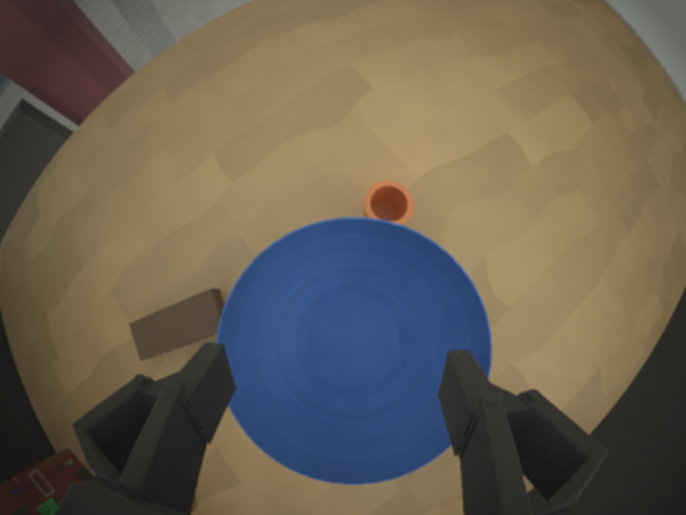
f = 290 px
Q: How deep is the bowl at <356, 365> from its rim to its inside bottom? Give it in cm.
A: 7.7
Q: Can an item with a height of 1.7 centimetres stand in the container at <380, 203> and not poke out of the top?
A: Yes.
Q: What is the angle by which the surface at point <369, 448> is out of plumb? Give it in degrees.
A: 24
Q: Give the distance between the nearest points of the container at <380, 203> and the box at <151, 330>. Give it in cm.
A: 13.5
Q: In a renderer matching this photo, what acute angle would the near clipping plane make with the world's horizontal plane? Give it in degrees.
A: 7
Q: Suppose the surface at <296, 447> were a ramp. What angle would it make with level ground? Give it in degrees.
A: 74
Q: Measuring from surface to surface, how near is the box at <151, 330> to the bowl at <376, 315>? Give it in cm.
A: 4.1
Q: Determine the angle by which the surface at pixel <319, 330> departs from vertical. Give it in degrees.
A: 90
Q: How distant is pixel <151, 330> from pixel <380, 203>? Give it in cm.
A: 22.9
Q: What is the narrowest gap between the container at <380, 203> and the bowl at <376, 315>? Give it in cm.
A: 1.7
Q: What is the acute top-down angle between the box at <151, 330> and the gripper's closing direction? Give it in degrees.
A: 21
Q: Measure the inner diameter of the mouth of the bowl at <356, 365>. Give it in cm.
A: 15.9
